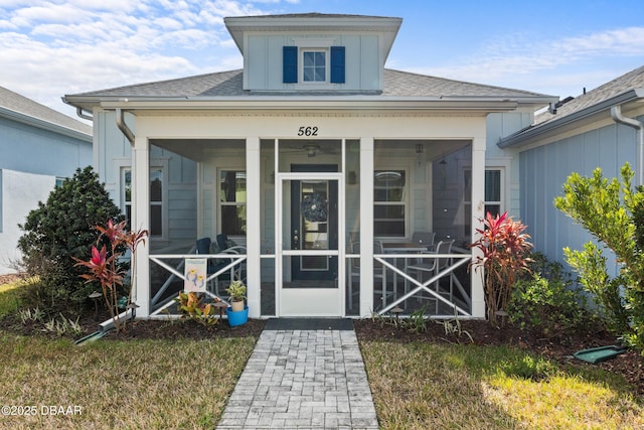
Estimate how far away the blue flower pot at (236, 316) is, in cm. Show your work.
Opposite edges: (227, 316), (248, 316)
Real size ≈ 29.4 cm
Size in the image = 248 - 227 = 21 px
Focal length ≈ 390 px
Depth = focal length · real size / size in the image = 390 · 29.4 / 21 = 546.0 cm
